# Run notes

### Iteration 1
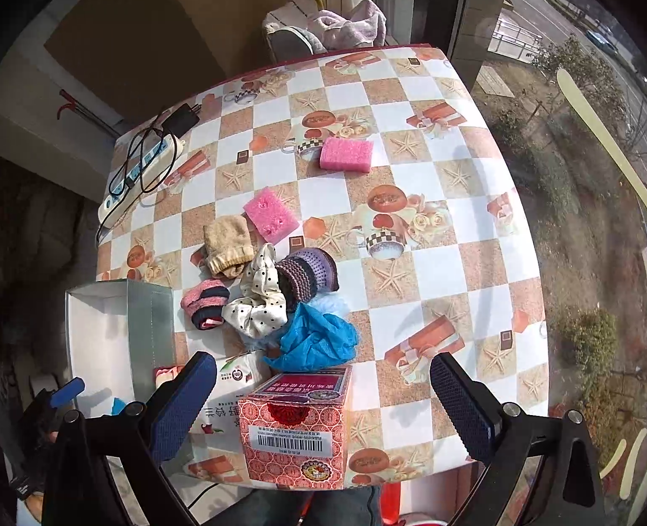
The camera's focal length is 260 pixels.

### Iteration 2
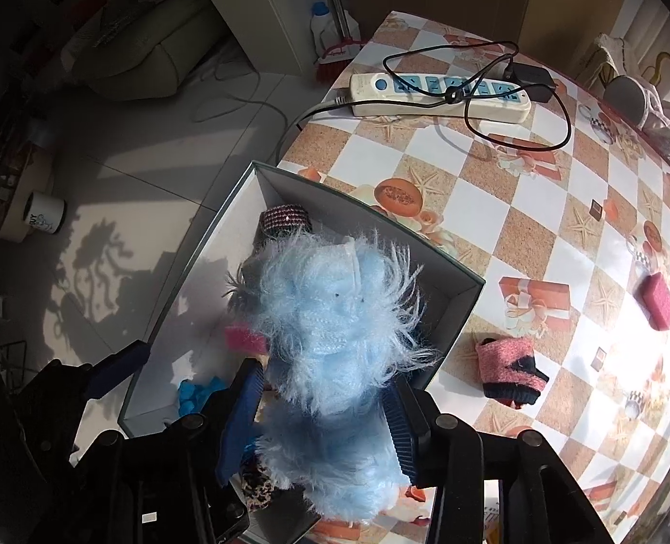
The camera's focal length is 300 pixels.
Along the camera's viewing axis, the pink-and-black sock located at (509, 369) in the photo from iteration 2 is 21.1 centimeters out.
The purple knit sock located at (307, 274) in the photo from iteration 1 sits 26.6 centimeters from the camera.
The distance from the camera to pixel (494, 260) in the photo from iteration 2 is 27.5 centimeters.
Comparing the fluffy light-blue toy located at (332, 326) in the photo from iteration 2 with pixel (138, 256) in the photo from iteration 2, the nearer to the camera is the fluffy light-blue toy located at (332, 326) in the photo from iteration 2.
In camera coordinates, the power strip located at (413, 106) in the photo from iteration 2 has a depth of 29.8 centimeters.
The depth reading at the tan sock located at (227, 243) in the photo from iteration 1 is 31.3 centimeters.
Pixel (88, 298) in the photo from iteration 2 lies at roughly 109.5 centimeters from the camera.
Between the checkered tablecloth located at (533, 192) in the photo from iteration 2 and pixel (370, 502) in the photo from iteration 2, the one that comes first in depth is pixel (370, 502) in the photo from iteration 2.
